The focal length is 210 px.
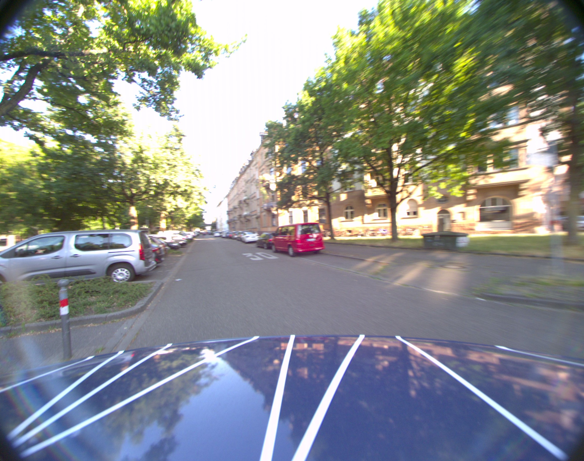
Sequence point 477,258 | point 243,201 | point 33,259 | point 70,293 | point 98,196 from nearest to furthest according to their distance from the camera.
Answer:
point 70,293
point 33,259
point 477,258
point 98,196
point 243,201

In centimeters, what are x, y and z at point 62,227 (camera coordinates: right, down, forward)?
(-2271, -49, 2024)

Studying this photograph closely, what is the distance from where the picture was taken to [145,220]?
4752cm

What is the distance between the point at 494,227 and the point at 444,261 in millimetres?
17103

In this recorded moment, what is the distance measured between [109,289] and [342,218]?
23.9 metres

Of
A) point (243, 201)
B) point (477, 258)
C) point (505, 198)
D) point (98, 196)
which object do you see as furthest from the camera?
point (243, 201)

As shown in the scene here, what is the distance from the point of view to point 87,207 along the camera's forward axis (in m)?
18.8

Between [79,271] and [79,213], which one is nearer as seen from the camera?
[79,271]

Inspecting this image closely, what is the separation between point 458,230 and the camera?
2029 centimetres

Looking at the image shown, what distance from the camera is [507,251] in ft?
26.6

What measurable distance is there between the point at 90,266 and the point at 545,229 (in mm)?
30880

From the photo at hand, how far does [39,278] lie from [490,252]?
15.2 meters

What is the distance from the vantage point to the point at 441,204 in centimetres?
2095

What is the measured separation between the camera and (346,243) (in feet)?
53.6

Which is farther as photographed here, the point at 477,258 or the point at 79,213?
the point at 79,213

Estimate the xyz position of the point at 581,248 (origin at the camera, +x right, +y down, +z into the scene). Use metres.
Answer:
(11.83, 0.63, 8.40)

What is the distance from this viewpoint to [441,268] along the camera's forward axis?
6.87 m

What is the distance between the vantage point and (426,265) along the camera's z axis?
7.65 m

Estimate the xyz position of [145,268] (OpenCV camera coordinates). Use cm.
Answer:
(-517, 125, 720)

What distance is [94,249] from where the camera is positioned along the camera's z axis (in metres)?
6.26

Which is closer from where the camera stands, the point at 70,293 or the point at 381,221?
the point at 70,293

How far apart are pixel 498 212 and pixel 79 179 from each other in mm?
36433

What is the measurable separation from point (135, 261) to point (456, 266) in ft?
35.4
